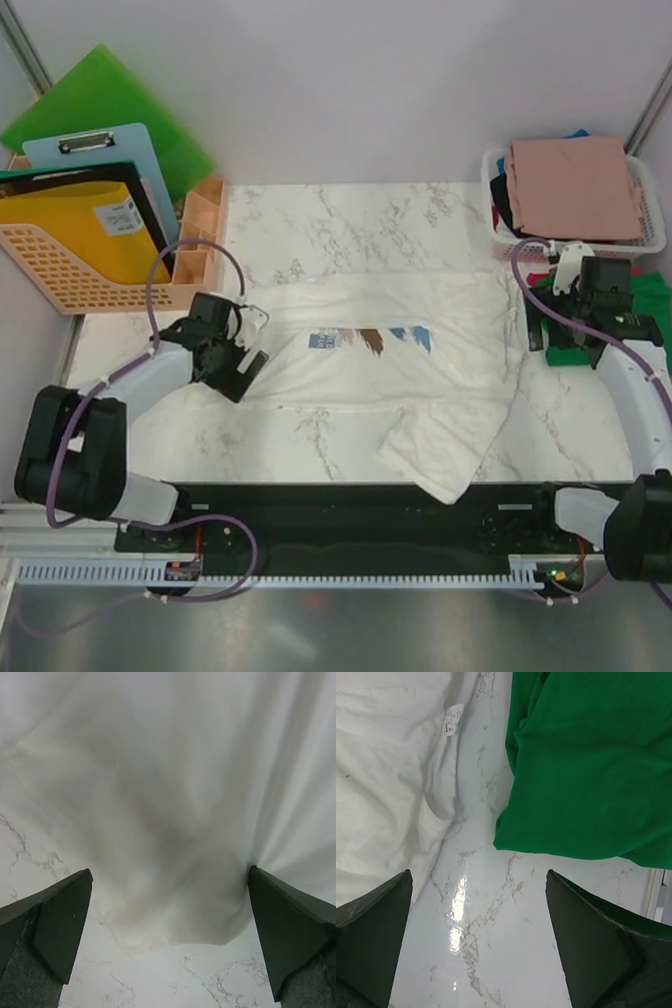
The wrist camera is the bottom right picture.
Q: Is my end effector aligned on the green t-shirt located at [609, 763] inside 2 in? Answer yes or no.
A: No
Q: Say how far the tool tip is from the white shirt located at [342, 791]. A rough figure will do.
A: Roughly 17 cm.
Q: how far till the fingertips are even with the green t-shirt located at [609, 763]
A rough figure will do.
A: Looks like 11 cm.
